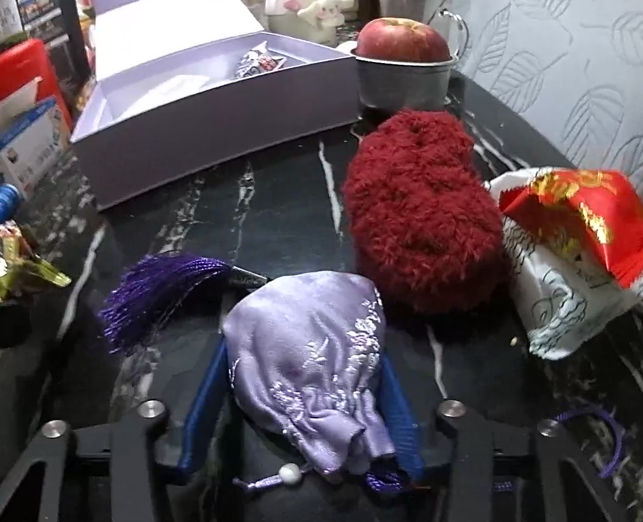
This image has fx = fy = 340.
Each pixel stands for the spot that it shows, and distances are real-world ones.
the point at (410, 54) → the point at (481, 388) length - 22.6 cm
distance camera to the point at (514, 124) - 26.7 cm
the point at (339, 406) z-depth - 8.8 cm
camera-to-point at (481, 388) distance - 11.5 cm
